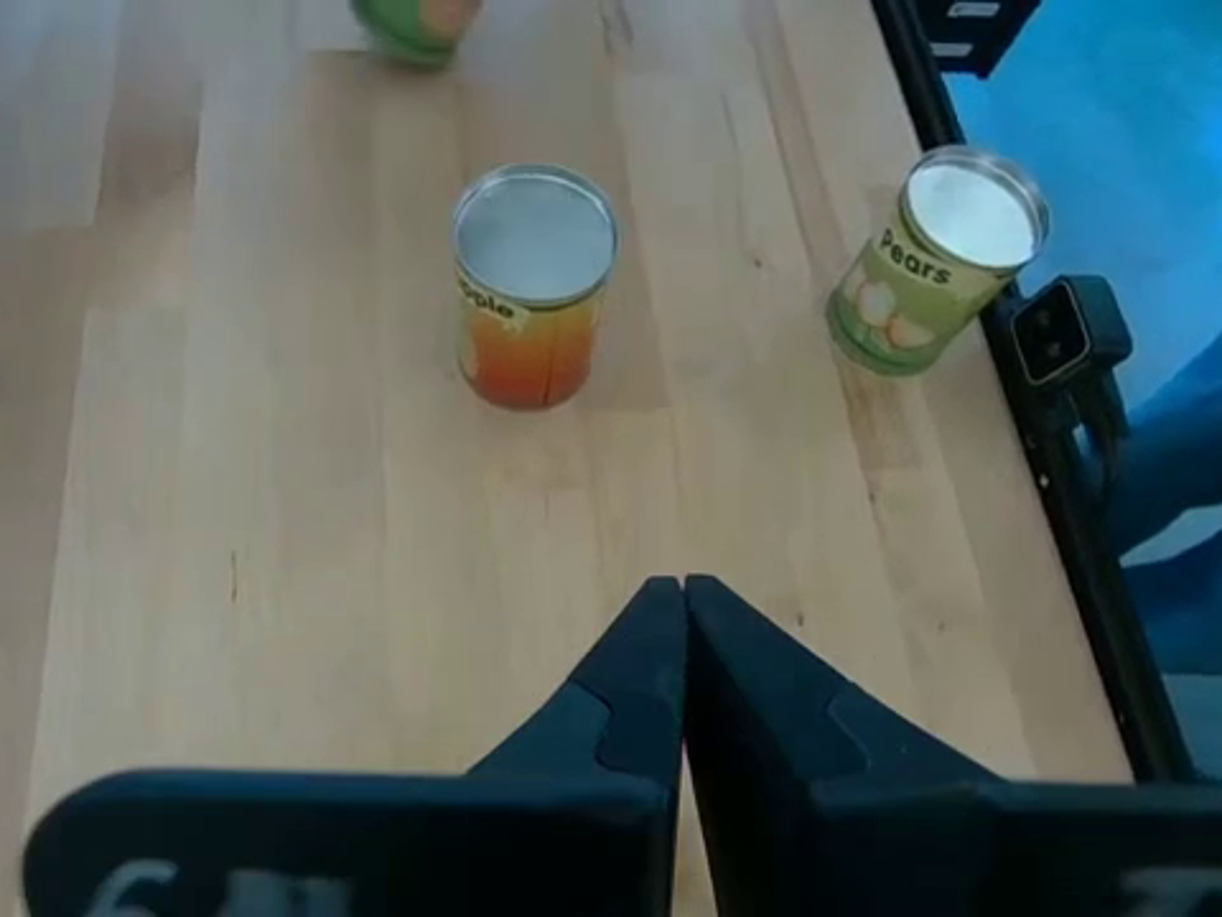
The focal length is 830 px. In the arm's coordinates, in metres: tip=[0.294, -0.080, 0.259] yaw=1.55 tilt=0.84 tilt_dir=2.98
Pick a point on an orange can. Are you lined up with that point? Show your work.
Orange can: pixel (535, 230)
Going straight down, the gripper lands at: (529, 805)
Offset right in the image: about -0.014 m
Offset up in the image: about 0.206 m
Image right, in the arm's axes = (cos(yaw), sin(yaw)) = (cos(1.55), sin(1.55)) = (0.021, 1.000)
Image up, in the arm's axes = (-sin(yaw), cos(yaw)) = (-1.000, 0.021)
Move = offset right * image right + offset up * image up = -0.014 * (0.021, 1.000) + 0.206 * (-1.000, 0.021) = (-0.206, -0.010) m
New position = tip + move = (0.294, -0.080) + (-0.206, -0.010) = (0.088, -0.090) m
Length of the move = sqrt((-0.206)^2 + (-0.010)^2) = 0.206 m
Lined up (within 0.02 m)? 0.206 >= 0.02, so no
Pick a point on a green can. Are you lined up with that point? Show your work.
Green can: pixel (961, 238)
Going straight down, the gripper lands at: (529, 805)
Offset right in the image: about 0.170 m
Offset up in the image: about 0.221 m
Image right, in the arm's axes = (cos(yaw), sin(yaw)) = (cos(1.55), sin(1.55)) = (0.021, 1.000)
Image up, in the arm's axes = (-sin(yaw), cos(yaw)) = (-1.000, 0.021)
Move = offset right * image right + offset up * image up = 0.170 * (0.021, 1.000) + 0.221 * (-1.000, 0.021) = (-0.217, 0.175) m
New position = tip + move = (0.294, -0.080) + (-0.217, 0.175) = (0.077, 0.095) m
Length of the move = sqrt((-0.217)^2 + 0.175^2) = 0.279 m
Lined up (within 0.02 m)? 0.279 >= 0.02, so no
